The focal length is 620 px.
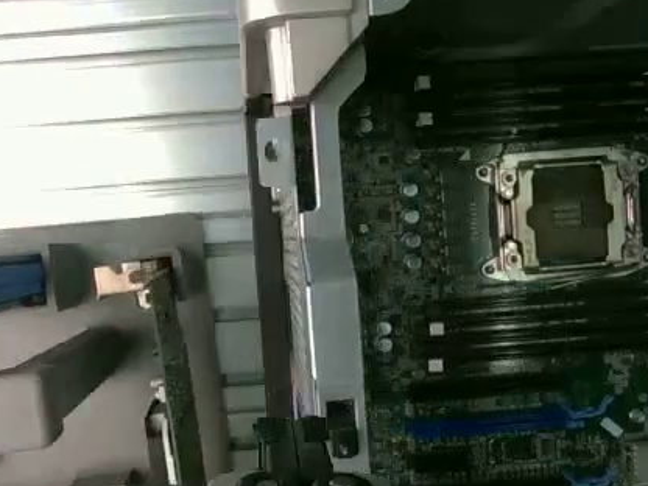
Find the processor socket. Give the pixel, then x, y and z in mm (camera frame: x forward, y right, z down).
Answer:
(569,212), at (364, 139, -17)

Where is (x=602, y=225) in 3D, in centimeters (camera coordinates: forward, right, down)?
(36.6, 15.8, -1.0)

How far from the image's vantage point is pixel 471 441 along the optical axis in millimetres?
363

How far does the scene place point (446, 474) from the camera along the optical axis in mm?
361

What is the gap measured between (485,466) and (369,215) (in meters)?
0.160

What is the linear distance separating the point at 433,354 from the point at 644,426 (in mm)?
129

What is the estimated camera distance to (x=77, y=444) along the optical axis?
1.136 feet

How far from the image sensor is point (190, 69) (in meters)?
0.351

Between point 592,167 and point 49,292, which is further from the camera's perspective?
point 592,167

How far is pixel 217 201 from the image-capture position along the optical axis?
352 millimetres

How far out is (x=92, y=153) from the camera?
0.349m

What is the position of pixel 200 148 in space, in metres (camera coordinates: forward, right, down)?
(0.352, -0.072, -0.055)

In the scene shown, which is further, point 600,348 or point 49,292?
point 600,348

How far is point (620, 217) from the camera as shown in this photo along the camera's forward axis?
36.7cm

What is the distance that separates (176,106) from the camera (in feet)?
1.151

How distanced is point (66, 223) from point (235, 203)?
101 mm

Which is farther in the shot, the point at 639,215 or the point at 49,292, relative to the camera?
the point at 639,215

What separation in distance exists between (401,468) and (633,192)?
207 millimetres
